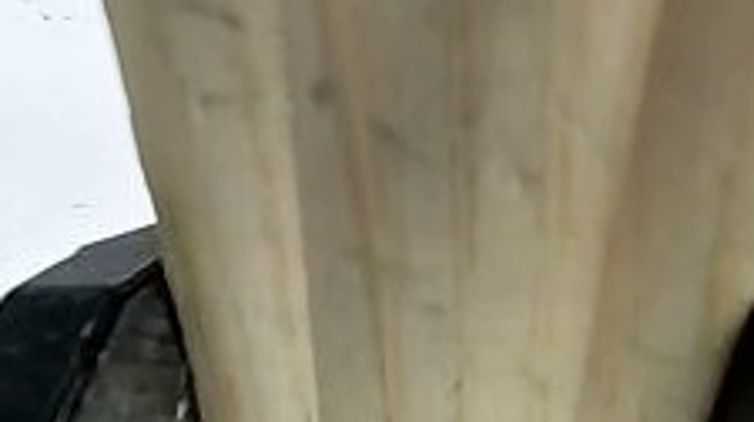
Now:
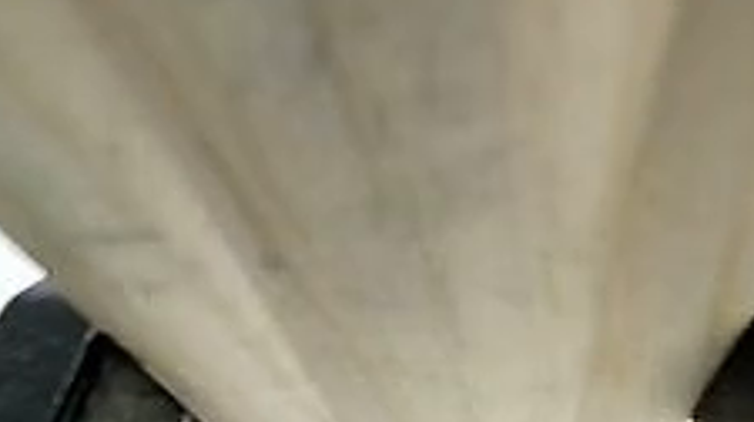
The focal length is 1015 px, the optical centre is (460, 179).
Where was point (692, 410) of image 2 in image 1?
on the gripper
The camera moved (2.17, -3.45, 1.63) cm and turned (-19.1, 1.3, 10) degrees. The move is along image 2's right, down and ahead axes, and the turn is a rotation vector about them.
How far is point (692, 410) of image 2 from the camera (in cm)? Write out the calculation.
Same point in image 1: it moves with the camera, so can't triangulate
Depth ≈ 8.7 cm
